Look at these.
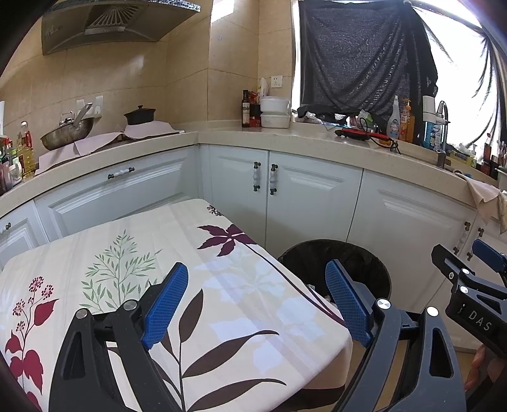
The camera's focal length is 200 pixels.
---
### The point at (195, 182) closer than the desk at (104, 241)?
nope

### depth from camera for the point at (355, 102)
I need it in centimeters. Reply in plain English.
It's roughly 90.8 cm from the lens.

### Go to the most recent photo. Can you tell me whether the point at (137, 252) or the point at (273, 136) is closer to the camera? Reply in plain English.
Going with the point at (137, 252).

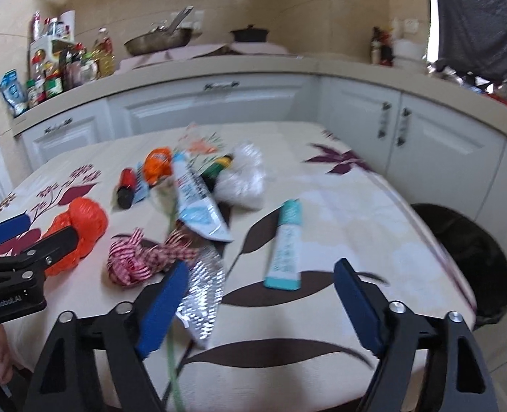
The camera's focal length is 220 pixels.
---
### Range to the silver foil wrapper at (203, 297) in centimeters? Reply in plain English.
The depth is 12.8 cm.

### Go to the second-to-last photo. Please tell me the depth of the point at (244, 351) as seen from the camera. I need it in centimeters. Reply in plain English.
18.3 cm, roughly.

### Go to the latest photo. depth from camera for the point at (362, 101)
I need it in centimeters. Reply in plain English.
It's about 64.0 cm away.

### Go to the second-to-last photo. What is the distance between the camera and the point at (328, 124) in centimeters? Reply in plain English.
Roughly 98.6 cm.

